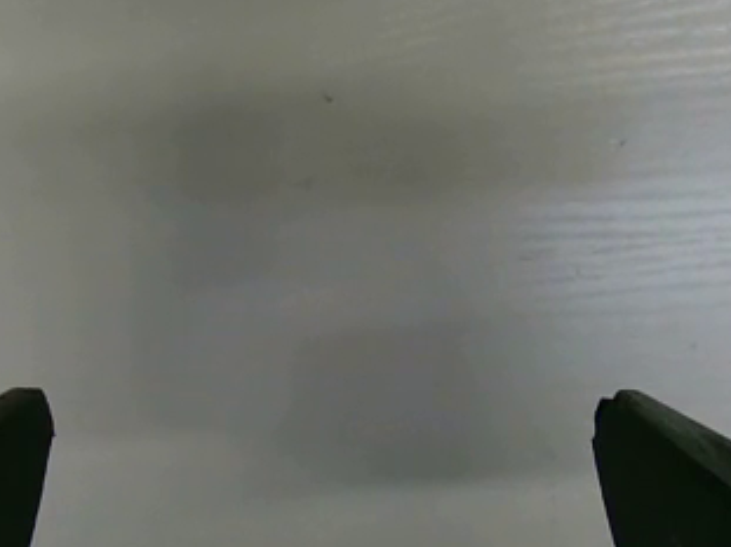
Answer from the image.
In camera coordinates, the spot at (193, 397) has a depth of twenty-four centimetres.
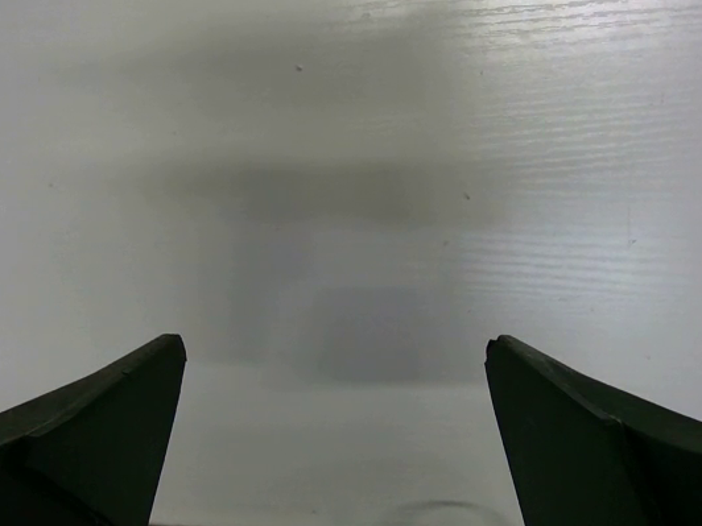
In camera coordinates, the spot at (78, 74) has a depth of twenty centimetres.
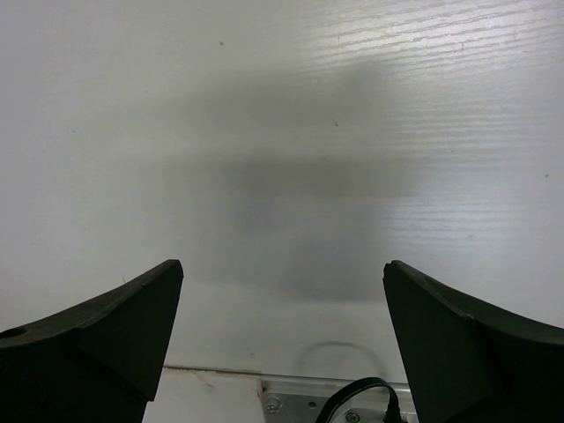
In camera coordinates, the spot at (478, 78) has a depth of seventeen centimetres.
